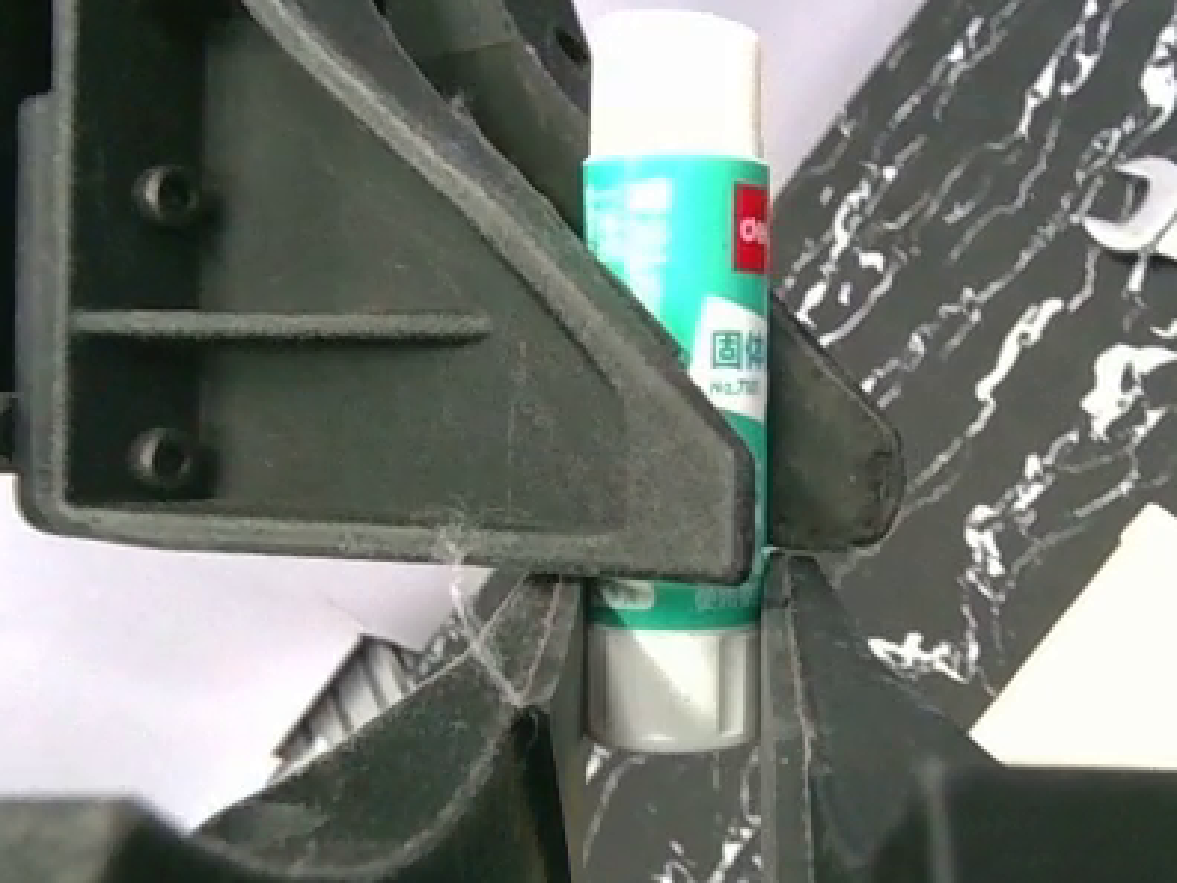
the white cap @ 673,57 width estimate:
0.017 m.
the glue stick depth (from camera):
0.127 m.
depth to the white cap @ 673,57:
0.128 m.
